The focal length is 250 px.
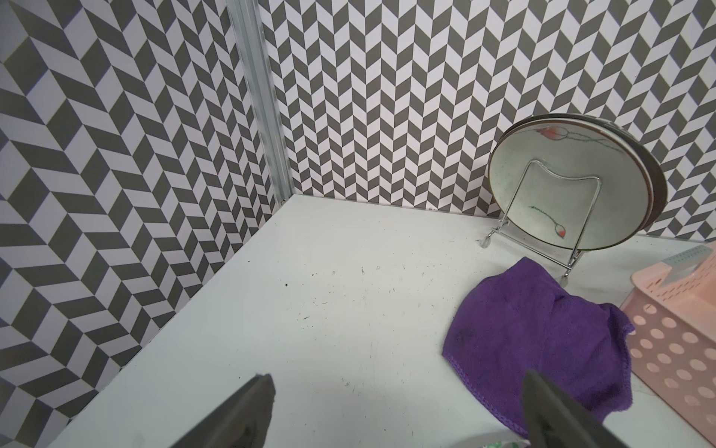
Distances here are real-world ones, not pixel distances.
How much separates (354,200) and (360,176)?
55 millimetres

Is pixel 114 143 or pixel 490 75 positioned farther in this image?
pixel 490 75

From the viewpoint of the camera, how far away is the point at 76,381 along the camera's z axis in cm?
25.1

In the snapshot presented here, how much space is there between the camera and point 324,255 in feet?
1.290

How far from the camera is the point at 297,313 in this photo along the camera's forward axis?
0.309 m

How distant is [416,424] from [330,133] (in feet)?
1.446

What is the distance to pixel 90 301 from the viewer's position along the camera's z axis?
0.258 m

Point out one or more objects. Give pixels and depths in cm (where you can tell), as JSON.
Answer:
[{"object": "empty pink perforated basket", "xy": [677, 340]}, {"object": "crumpled purple cloth", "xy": [543, 340], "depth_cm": 26.8}]

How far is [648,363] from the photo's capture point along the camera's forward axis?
236mm

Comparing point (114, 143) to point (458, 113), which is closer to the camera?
point (114, 143)

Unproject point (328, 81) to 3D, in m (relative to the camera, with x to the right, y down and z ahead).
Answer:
(-0.070, -0.244, 0.435)

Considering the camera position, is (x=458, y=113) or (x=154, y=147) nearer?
(x=154, y=147)

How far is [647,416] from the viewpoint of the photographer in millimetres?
222

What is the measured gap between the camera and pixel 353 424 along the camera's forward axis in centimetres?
21.8

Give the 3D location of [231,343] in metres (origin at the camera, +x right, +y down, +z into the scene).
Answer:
(-0.154, 0.117, 0.279)

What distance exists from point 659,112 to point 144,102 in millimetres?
697

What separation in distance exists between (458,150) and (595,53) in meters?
0.212

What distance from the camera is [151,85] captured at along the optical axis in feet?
0.968
